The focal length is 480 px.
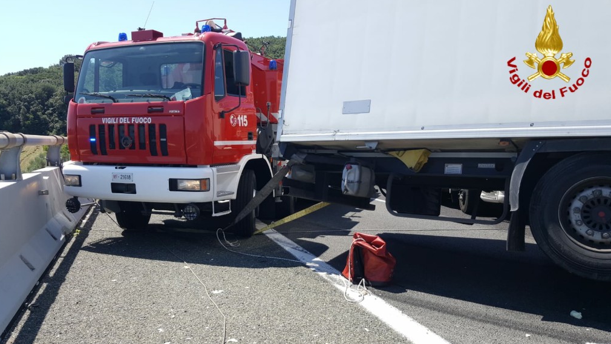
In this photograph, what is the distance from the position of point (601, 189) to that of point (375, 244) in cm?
212

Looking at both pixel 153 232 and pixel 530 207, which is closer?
pixel 530 207

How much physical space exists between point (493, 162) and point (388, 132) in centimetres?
118

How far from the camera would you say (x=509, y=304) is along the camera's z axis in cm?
424

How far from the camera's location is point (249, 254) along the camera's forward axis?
19.6 ft

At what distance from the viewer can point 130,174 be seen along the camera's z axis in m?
6.00

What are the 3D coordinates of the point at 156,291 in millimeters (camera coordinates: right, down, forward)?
(-1414, 1132, 4525)

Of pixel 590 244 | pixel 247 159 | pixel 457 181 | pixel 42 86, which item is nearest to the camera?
pixel 590 244

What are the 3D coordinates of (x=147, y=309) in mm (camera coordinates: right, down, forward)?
(-1343, 1169, 4037)

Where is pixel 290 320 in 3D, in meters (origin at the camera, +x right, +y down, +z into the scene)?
(-0.12, 1.19, 3.82)

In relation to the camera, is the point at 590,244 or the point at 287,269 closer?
the point at 590,244

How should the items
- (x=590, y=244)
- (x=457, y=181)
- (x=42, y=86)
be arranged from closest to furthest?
(x=590, y=244)
(x=457, y=181)
(x=42, y=86)

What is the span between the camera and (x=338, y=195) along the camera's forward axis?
247 inches

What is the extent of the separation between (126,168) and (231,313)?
116 inches

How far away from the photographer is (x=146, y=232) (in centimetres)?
725

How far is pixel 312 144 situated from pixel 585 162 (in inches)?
115

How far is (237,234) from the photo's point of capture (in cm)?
699

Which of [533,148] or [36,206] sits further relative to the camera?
[36,206]

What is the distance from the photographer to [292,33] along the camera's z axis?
5688mm

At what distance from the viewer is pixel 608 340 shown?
344cm

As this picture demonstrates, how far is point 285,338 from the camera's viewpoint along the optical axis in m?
3.47

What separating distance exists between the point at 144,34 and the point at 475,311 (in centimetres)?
545

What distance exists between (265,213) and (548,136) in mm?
5240
